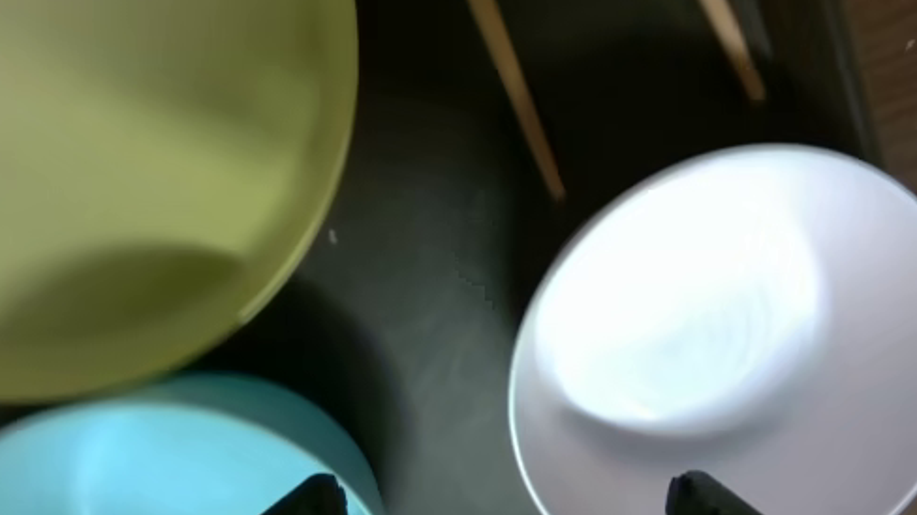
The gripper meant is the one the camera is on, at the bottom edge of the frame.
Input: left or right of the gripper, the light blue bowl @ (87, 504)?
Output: Left
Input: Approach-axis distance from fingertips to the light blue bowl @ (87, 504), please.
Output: 65 millimetres
